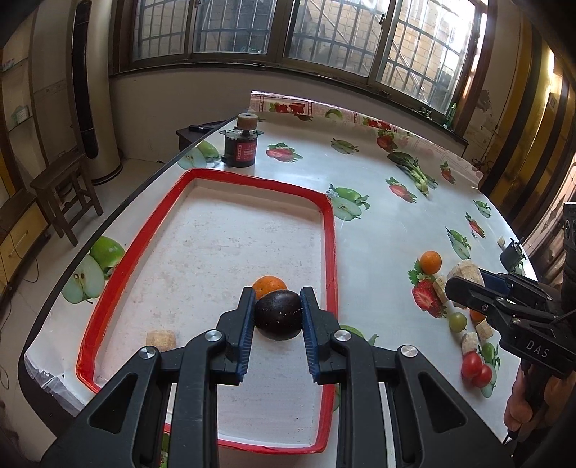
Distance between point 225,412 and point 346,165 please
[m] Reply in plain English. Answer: distance from point 225,412 to point 346,165 is roughly 0.476 m
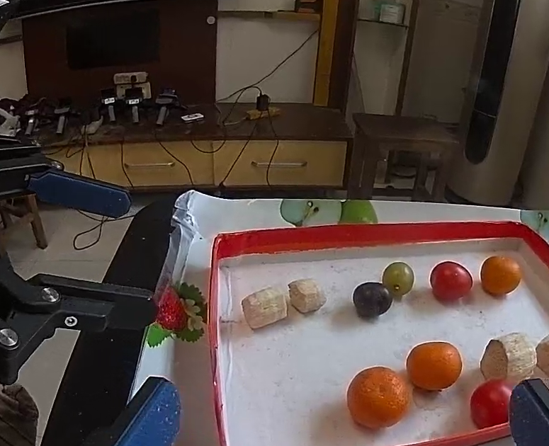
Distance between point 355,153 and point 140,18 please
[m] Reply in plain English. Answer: distance from point 355,153 to point 140,18 is roughly 1.247 m
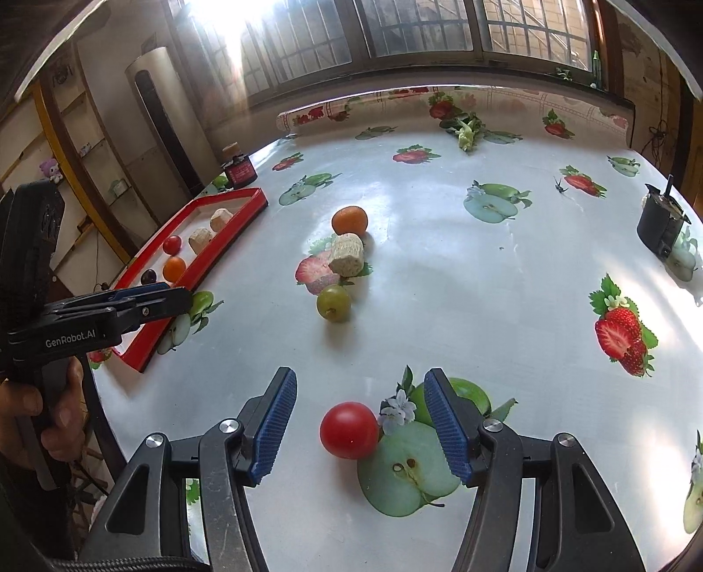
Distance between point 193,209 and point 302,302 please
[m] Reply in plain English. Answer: distance from point 193,209 to point 302,302 is roughly 0.385 m
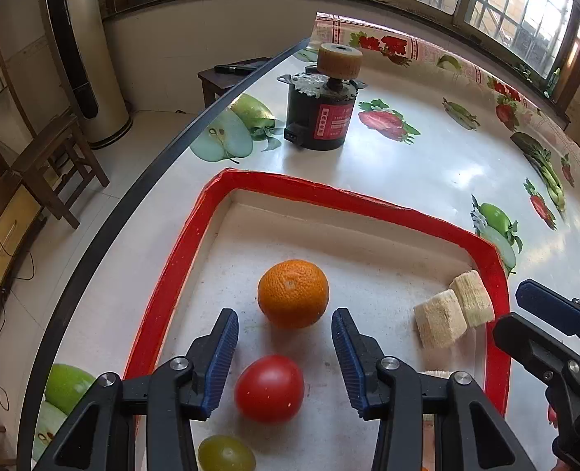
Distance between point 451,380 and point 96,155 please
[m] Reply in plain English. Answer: distance from point 451,380 to point 96,155 is roughly 1.925 m
